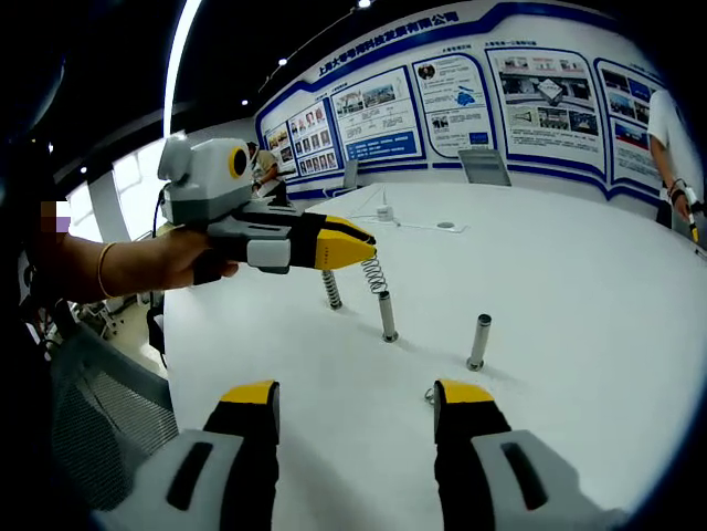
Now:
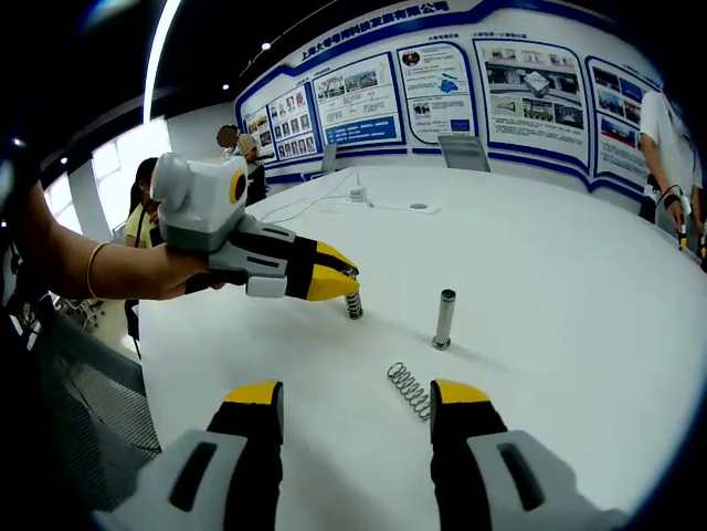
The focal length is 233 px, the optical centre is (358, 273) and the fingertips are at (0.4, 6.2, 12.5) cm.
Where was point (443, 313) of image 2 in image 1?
[479, 337]
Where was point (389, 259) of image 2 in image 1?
[420, 281]
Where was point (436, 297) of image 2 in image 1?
[472, 321]
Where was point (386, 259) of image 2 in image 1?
[417, 280]
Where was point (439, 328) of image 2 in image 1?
[474, 350]
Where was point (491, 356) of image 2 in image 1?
[521, 376]
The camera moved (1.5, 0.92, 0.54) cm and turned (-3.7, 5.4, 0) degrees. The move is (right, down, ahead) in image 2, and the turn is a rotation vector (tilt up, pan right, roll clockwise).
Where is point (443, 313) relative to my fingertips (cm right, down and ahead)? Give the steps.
Same point in image 1: (479, 337)
Lens distortion: too large to triangulate
Depth ≈ 17.1 cm
Right of the camera ≈ 6.7 cm
Down from the camera ≈ 3.1 cm
Offset = (right, down, depth) − fingertips = (6.7, 3.1, 17.1) − (0.4, 6.2, 12.5) = (6.3, -3.1, 4.6) cm
Between the fingers? no
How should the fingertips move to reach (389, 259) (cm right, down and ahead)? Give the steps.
Same point in image 1: (420, 281)
Lens distortion: small
Without the rotation = (420, 281) rotated by (3.7, -5.4, 0) degrees = (397, 266)
Parallax in x = 397 − 389 = 8 px, too small to triangulate
Depth ≈ 33.4 cm
Right of the camera = (x − centre x) × depth / focal length = (389 − 358) × 33.4 / 233 = 4.4 cm
Down from the camera = (y − centre y) × depth / focal length = (259 − 273) × 33.4 / 233 = -2.0 cm
Offset = (right, down, depth) − fingertips = (4.4, -2.0, 33.4) − (0.4, 6.2, 12.5) = (4.0, -8.2, 20.9) cm
Between the fingers? no
